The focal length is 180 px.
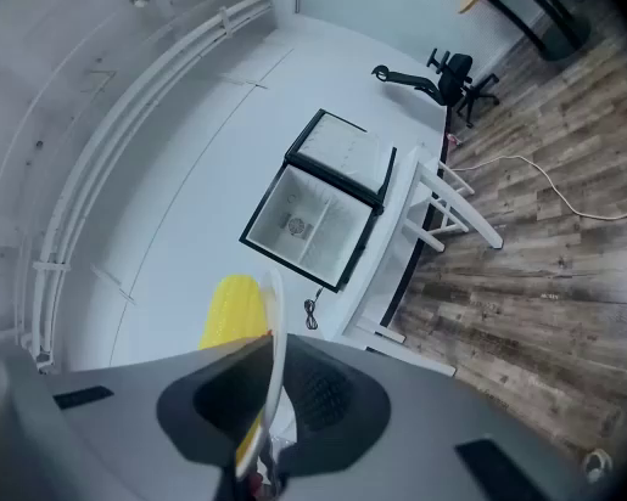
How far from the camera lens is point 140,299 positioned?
116.3cm

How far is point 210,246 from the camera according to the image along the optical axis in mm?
1323

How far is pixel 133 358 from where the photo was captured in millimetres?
1084

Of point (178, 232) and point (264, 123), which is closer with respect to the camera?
point (178, 232)

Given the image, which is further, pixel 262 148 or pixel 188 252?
pixel 262 148

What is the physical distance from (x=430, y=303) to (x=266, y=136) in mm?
1871

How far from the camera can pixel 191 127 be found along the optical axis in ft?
4.354

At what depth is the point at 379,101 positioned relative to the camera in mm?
1673

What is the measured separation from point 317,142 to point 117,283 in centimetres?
202.8

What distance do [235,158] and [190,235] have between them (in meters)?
0.773

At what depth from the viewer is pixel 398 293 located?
4.929 feet

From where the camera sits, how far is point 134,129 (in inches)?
38.17

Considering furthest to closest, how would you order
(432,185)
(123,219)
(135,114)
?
(123,219) → (135,114) → (432,185)

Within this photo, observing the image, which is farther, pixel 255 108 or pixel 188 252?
pixel 255 108

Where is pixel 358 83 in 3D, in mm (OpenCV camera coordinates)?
(592, -1881, 1667)

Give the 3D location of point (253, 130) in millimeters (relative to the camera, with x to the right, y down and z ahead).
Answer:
(-512, -1105, 1435)

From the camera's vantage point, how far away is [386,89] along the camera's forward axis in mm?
1720

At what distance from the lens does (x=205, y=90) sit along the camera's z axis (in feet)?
4.459

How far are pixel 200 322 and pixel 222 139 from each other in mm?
1639

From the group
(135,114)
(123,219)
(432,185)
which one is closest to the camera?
(432,185)

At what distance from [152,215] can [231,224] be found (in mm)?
774

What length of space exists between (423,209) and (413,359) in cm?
134.3

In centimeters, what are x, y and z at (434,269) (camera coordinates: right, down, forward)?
(92.2, 14.5, 132.3)
